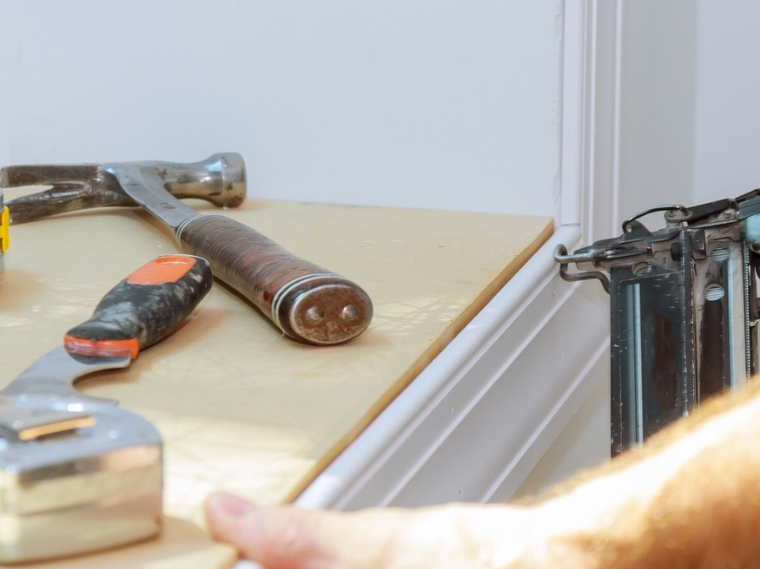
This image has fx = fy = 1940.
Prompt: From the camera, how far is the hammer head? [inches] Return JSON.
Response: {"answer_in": 34.4}

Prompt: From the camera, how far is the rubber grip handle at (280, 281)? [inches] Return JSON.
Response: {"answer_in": 28.2}

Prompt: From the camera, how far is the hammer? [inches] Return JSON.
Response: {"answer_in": 30.8}

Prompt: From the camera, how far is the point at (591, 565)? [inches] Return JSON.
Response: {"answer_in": 21.5}

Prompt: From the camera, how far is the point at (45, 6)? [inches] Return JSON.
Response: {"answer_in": 36.7}

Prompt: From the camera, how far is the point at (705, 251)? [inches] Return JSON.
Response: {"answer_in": 32.0}

